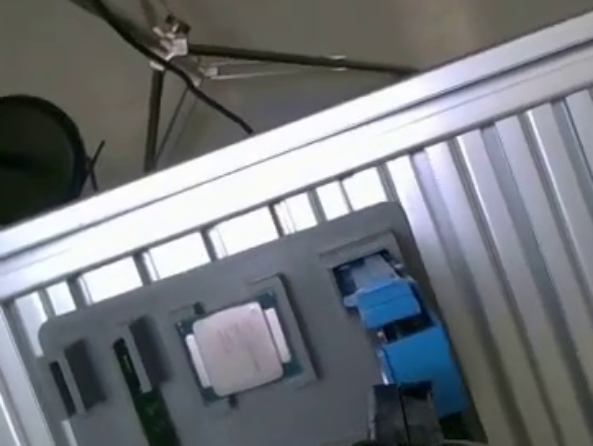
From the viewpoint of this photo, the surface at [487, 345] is 34.2 centimeters away.
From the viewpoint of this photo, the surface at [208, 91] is 114.0 centimeters away.
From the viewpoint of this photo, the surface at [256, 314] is 33.0 centimeters away.
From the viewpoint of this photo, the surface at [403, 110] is 34.4 centimeters away.
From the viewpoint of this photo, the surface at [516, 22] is 110.5 centimeters away.
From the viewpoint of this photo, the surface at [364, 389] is 34.2 centimeters away.
